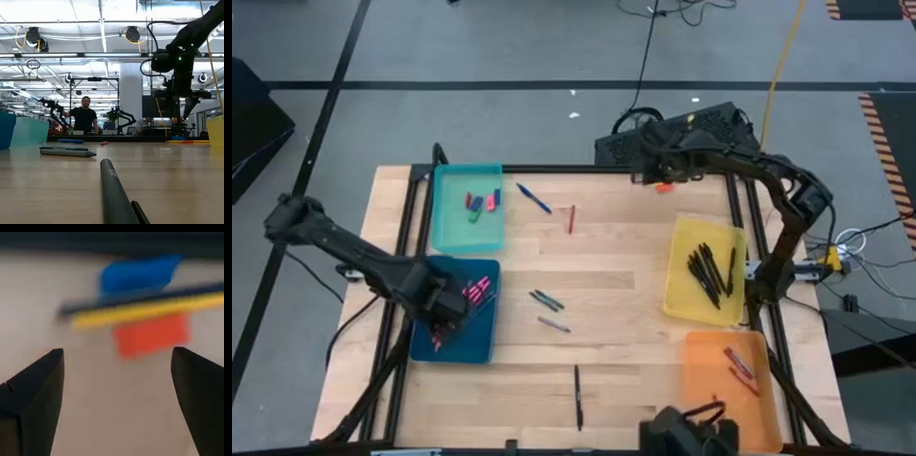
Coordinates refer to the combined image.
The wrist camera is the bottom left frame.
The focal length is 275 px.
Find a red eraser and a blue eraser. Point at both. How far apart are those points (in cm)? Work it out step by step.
Red eraser: pixel (152, 337), depth ~ 18.3 cm
Blue eraser: pixel (138, 272), depth ~ 17.0 cm
Difference across the image ~ 4.3 cm
Depth difference = 18.3 - 17.0 = 1.3 cm
Straight-line distance = sqrt(difference across the image**2 + depth difference**2) = sqrt(4.3**2 + 1.3**2) = 4.5 cm
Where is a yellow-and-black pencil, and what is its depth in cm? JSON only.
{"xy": [190, 303], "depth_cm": 17.9}
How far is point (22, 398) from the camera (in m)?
0.065
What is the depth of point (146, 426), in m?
0.184
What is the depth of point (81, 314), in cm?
18.3
